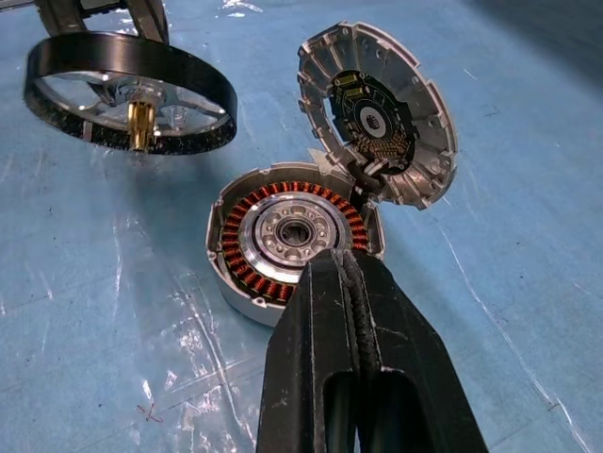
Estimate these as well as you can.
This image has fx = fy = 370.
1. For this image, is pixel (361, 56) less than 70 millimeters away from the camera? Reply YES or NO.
NO
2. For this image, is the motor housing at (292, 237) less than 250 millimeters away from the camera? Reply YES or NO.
YES
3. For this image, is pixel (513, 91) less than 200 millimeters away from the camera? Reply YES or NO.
NO
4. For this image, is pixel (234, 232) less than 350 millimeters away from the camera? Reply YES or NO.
YES
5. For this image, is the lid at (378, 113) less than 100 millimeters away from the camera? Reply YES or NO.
NO
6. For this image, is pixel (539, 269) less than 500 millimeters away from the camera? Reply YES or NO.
YES
